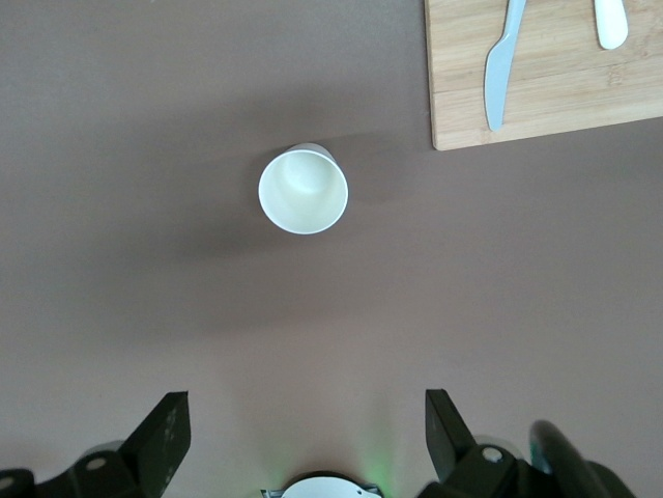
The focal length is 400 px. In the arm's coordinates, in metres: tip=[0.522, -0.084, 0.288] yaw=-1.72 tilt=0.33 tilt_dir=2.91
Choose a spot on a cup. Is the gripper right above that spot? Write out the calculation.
Cup: at (303, 187)
Spot straight below the gripper: (326, 202)
Error right in the picture ≈ -0.026 m
Error up in the picture ≈ 0.004 m
Picture right, in the arm's axes = (cos(yaw), sin(yaw)) = (cos(-1.72), sin(-1.72)) = (-0.149, -0.989)
Picture up, in the arm's axes = (-sin(yaw), cos(yaw)) = (0.989, -0.149)
Move = error right × picture right + error up × picture up = -0.026 × (-0.149, -0.989) + 0.004 × (0.989, -0.149) = (0.008, 0.025) m
Goal = tip + move = (0.522, -0.084) + (0.008, 0.025) = (0.530, -0.059) m
Distance to move = √(0.008² + 0.025²) = 0.026 m
Lined up (within 0.02 m)? 0.026 ≥ 0.02, so no
